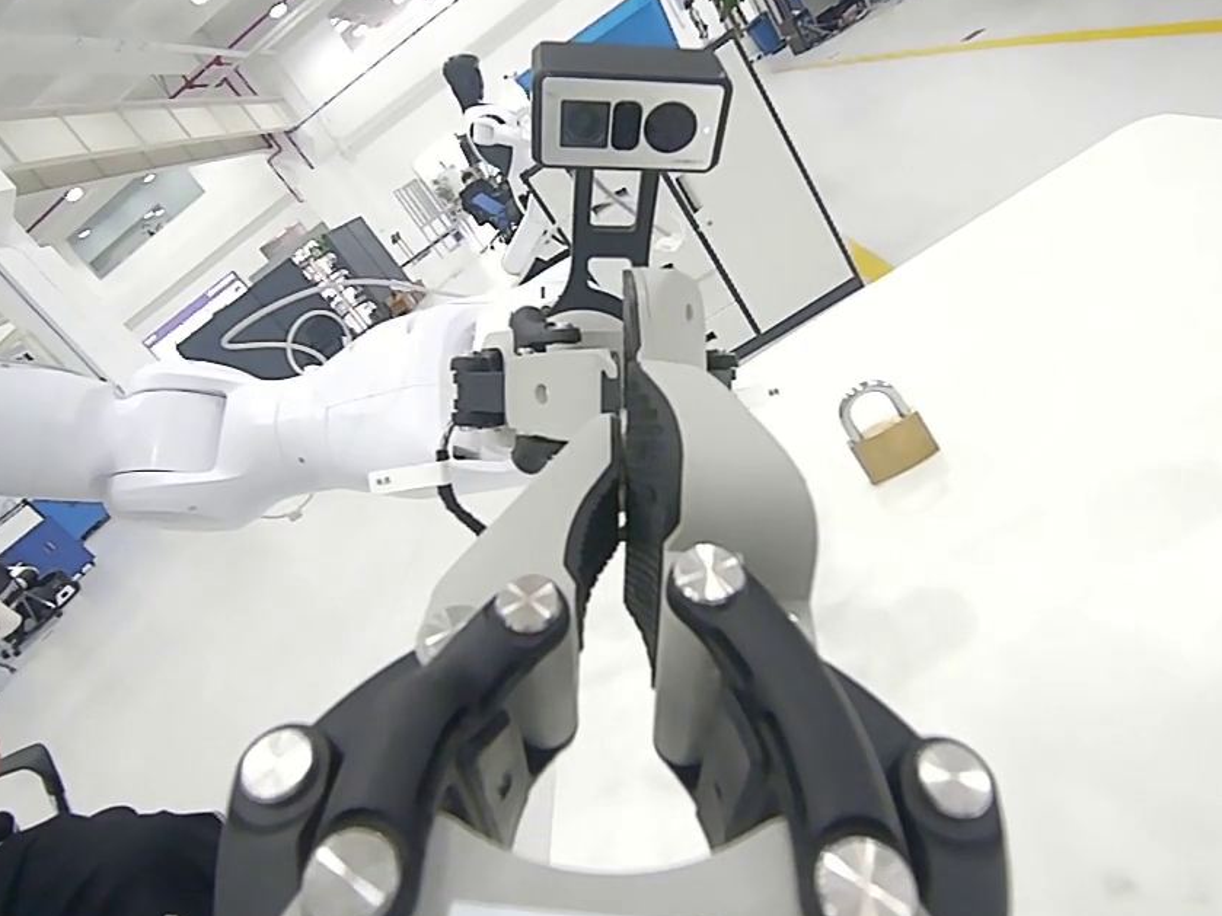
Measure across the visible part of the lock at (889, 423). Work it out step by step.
Real span ≈ 4.3 cm
Edges: (849, 449), (914, 409)
Span in pixels = sqrt((914 - 849)^2 + (449 - 409)^2) = 76 px
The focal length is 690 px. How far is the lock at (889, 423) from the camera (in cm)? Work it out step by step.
Depth = focal length * real span / span in pixels = 690 * 4.3 / 76 = 39.0 cm
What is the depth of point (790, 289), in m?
2.288
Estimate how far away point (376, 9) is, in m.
6.351
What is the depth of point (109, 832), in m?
1.041
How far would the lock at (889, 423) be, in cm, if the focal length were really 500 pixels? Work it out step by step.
Depth = focal length * real span / span in pixels = 500 * 4.3 / 76 = 28.3 cm
